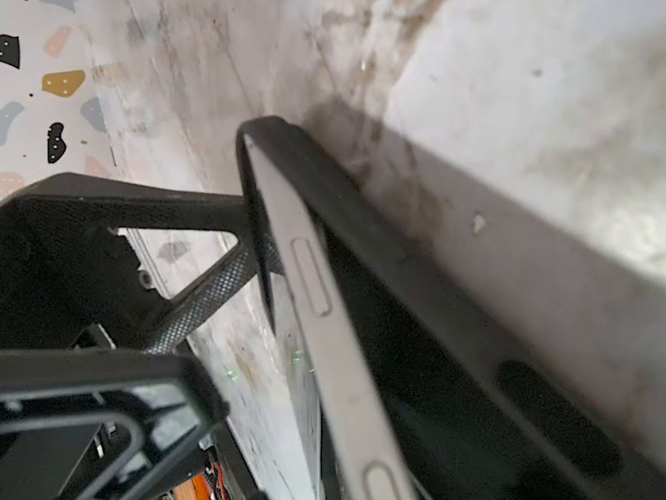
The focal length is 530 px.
<question>If I drew a straight line from the point at x=1, y=251 to the point at x=241, y=224, how long would it be, in m?</question>
<answer>0.067</answer>
<question>How far is the point at x=216, y=136 from me, looking through this camera, in m?</question>
<answer>0.200</answer>
<question>Pick the farther one: the point at x=241, y=224 or the point at x=142, y=112.</question>
<answer>point at x=142, y=112</answer>
<question>Estimate depth: the point at x=189, y=216. Use m.</question>
<answer>0.162</answer>
<question>Does the point at x=1, y=251 lie beyond 0.3m of the camera? Reply YES or NO.</question>
<answer>NO</answer>
